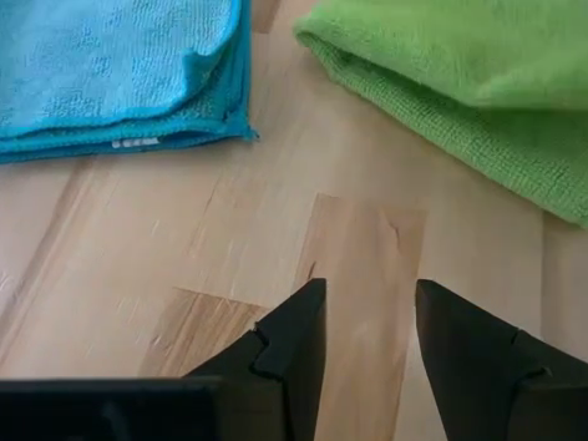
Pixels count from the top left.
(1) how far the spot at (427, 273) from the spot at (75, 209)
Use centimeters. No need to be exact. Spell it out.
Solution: Fourteen centimetres.
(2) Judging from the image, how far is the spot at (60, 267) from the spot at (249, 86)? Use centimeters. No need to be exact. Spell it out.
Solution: Eleven centimetres.
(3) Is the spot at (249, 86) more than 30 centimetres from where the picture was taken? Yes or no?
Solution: No.
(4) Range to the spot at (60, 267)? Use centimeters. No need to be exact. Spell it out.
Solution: Sixteen centimetres.
